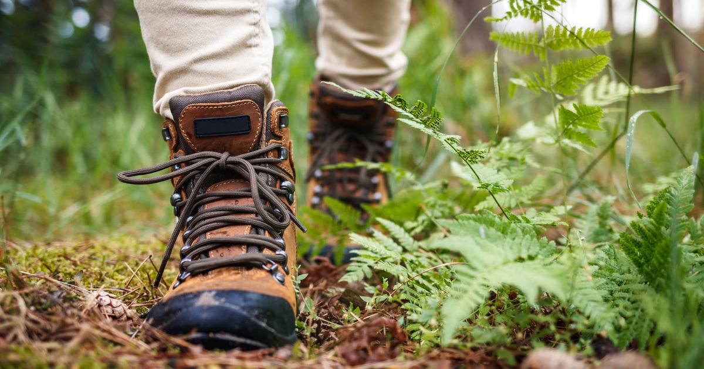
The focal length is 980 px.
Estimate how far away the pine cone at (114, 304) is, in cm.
72.4
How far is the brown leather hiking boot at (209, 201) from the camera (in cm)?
74.9
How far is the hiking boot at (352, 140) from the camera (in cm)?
96.7
